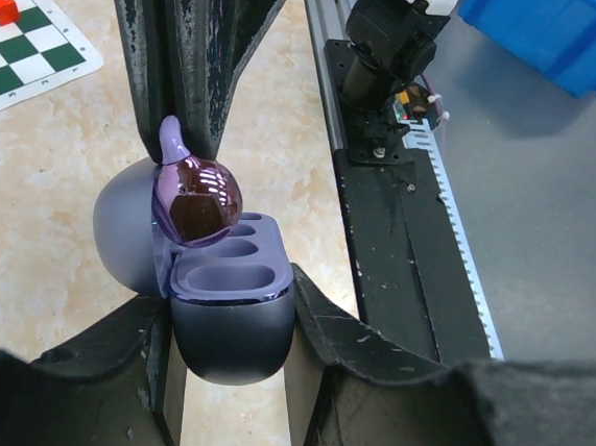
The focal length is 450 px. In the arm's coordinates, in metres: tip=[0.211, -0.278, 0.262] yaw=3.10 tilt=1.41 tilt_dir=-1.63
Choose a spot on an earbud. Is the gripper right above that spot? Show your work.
Earbud: pixel (198, 200)
Where the gripper would land: (233, 274)
Offset right in the image: about -0.014 m
Offset up in the image: about -0.012 m (measured in the arm's xy plane; from this camera angle, the point appears above the landing spot)
Image right, in the arm's axes = (cos(yaw), sin(yaw)) = (cos(3.10), sin(3.10)) = (-0.999, 0.042)
Image up, in the arm's axes = (-sin(yaw), cos(yaw)) = (-0.042, -0.999)
Move = offset right * image right + offset up * image up = -0.014 * (-0.999, 0.042) + (-0.012) * (-0.042, -0.999) = (0.014, 0.011) m
New position = tip + move = (0.211, -0.278) + (0.014, 0.011) = (0.225, -0.267) m
Length of the move = sqrt(0.014^2 + 0.011^2) = 0.018 m
Lined up (within 0.02 m)? 0.018 < 0.02, so yes
